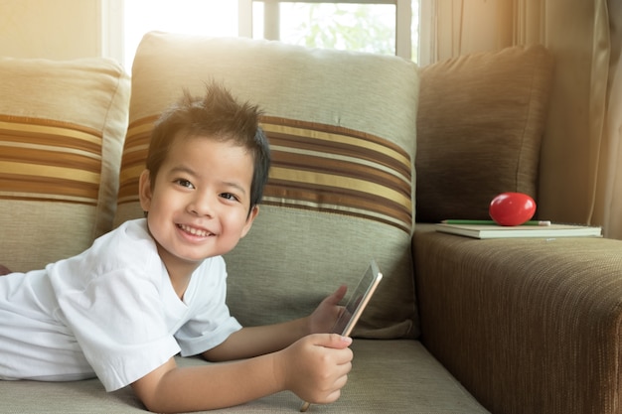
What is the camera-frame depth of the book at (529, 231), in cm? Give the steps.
Edges: (438, 231), (601, 231)
Real size across the view ≈ 27.7 cm
Apparent size = 601 - 438 = 163 px
Focal length ≈ 610 px
Depth = focal length · real size / apparent size = 610 · 27.7 / 163 = 103.7 cm
